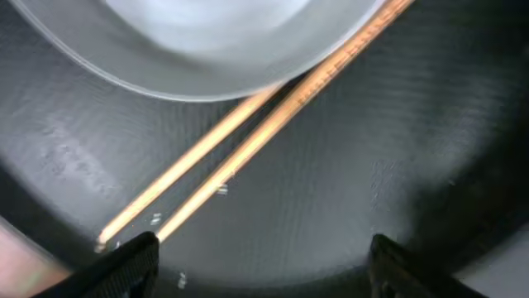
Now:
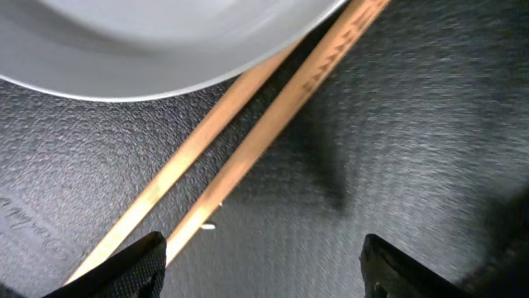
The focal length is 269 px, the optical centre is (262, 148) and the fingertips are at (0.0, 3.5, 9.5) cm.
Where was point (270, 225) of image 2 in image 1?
[267, 192]
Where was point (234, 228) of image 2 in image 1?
[240, 193]
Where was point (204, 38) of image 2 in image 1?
[229, 64]
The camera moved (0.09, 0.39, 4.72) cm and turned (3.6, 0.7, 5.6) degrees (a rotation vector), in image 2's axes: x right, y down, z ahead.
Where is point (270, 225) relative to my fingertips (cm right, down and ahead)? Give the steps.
Same point in image 1: (267, 192)
Lens distortion: small
Without the rotation = (267, 192) rotated by (-3.6, -0.7, -5.6) degrees = (269, 209)
Shift in y = 209 - 225 = -16 px
Pixels from centre = 209 - 148 = 61 px
Depth = (focal length * move down - pixels from centre * move ahead) / shift = (269 * 0.39 - 61 * 4.72) / (-16) = (104.91 - 287.92) / (-16) = -183.01 / (-16) = 11.4 cm
Right of the camera = (x - centre x) * depth / focal length = (270 - 262) * 11.4 / 269 = 0.3 cm
Down from the camera = (y - centre y) * depth / focal length = (225 - 148) * 11.4 / 269 = 3.3 cm
Offset = (right, down, depth) - fingertips = (0.3, 3.3, 11.4) - (0.0, 3.5, 9.5) = (0.3, -0.2, 1.9) cm
Would the fingertips close on that exact spot? no
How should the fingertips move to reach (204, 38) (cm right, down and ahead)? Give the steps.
Same point in image 1: (229, 64)
Lens distortion: small
Without the rotation = (229, 64) rotated by (-3.6, -0.7, -5.6) degrees = (219, 86)
Shift in y = 86 - 38 = 48 px
Pixels from centre = 86 - 148 = -62 px
Depth = (focal length * move down - pixels from centre * move ahead) / shift = (269 * 0.39 - (-62) * 4.72) / 48 = (104.91 - (-292.64)) / 48 = 397.55 / 48 = 8.3 cm
Right of the camera = (x - centre x) * depth / focal length = (204 - 262) * 8.3 / 269 = -1.8 cm
Down from the camera = (y - centre y) * depth / focal length = (38 - 148) * 8.3 / 269 = -3.4 cm
Offset = (right, down, depth) - fingertips = (-1.8, -3.4, 8.3) - (0.0, 3.5, 9.5) = (-1.8, -6.9, -1.2) cm
Would the fingertips close on that exact spot? no
